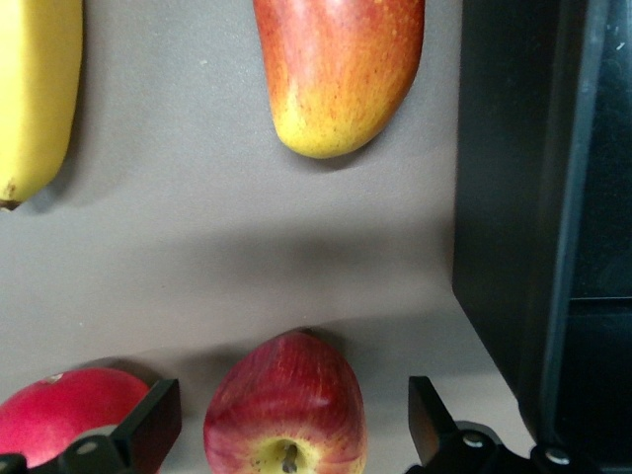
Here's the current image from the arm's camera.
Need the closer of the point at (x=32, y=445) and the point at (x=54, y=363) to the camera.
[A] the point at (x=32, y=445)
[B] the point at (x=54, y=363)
[A]
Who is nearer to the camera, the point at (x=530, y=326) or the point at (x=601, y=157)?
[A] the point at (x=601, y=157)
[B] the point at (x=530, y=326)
[B]
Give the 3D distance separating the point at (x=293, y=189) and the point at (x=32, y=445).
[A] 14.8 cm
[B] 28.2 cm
[A]
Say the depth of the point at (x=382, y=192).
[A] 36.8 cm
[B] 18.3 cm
[B]
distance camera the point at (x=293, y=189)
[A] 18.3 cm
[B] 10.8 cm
[A]
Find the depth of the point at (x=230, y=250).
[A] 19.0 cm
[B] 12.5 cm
[A]
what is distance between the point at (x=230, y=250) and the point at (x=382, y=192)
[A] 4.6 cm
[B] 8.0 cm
[B]
